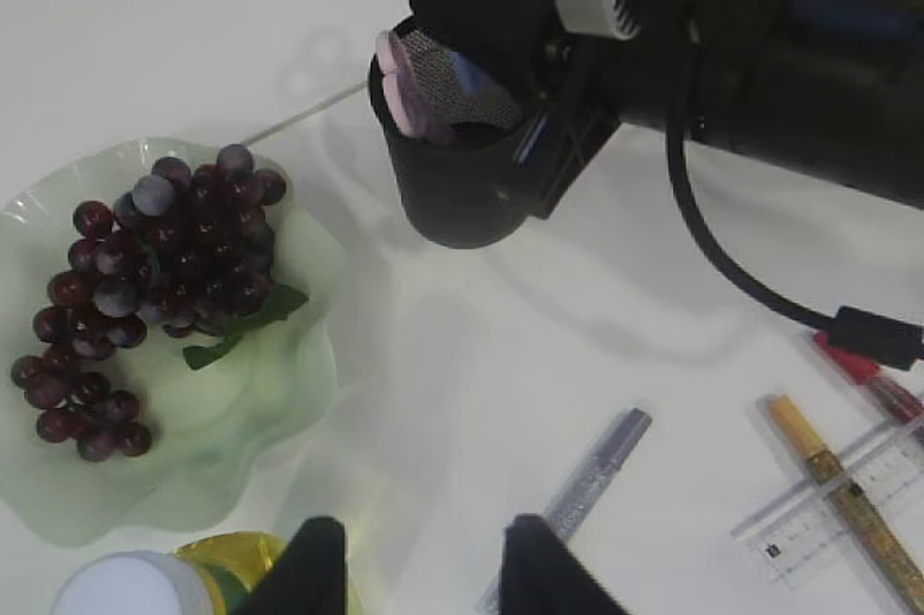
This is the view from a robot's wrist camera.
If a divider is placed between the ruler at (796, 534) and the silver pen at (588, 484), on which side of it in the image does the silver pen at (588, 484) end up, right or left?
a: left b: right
a: left
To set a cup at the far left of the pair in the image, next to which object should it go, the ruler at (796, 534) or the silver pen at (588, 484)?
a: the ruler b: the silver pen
b: the silver pen
